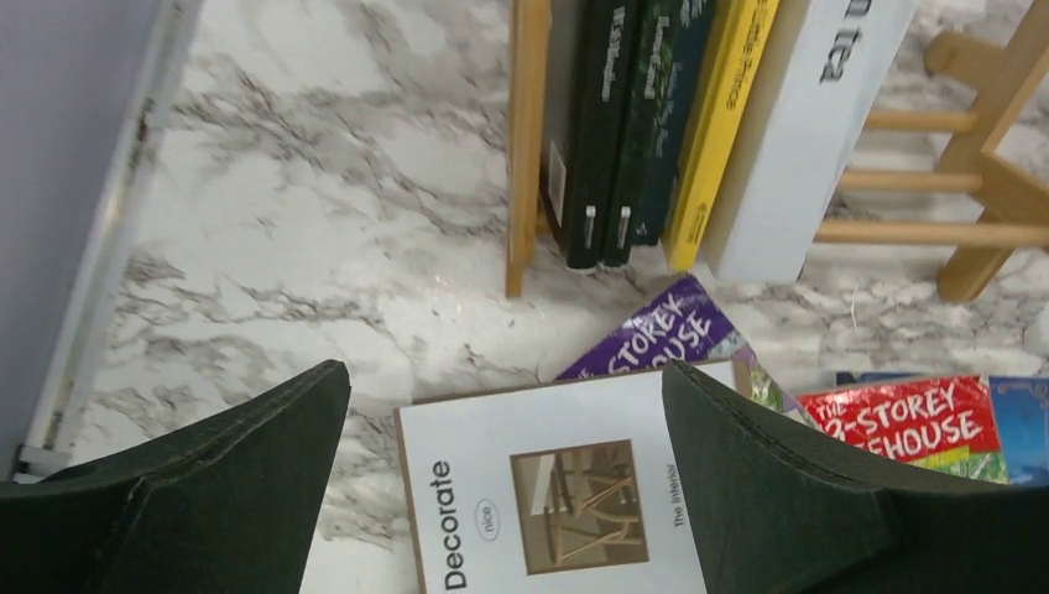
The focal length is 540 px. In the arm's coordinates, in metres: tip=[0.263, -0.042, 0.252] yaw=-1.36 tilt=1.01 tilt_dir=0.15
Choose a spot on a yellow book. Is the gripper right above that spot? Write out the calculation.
Yellow book: pixel (741, 31)
Going straight down, the gripper lands at: (486, 373)
Gap right in the picture: about 0.089 m
Gap up in the picture: about 0.124 m
Picture right, in the arm's axes = (cos(yaw), sin(yaw)) = (cos(-1.36), sin(-1.36)) = (0.209, -0.978)
Picture up, in the arm's axes = (-sin(yaw), cos(yaw)) = (0.978, 0.209)
Move = gap right * picture right + gap up * picture up = 0.089 * (0.209, -0.978) + 0.124 * (0.978, 0.209) = (0.140, -0.061) m
Goal = tip + move = (0.263, -0.042) + (0.140, -0.061) = (0.403, -0.103) m
Distance to move = sqrt(0.140^2 + (-0.061)^2) = 0.153 m
Lined up (within 0.02 m)? 0.153 >= 0.02, so no
